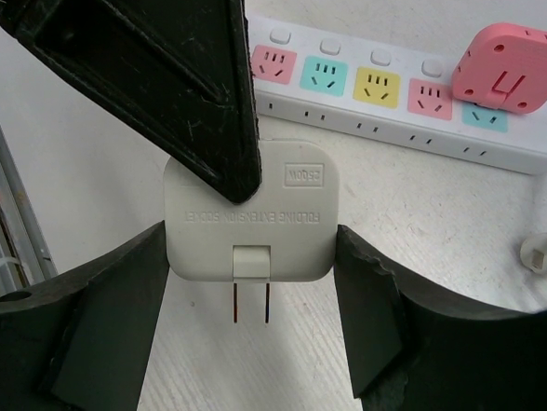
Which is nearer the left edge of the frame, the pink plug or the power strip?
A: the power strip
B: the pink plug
A: the power strip
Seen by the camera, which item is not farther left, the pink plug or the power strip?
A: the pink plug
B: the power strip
A: the pink plug
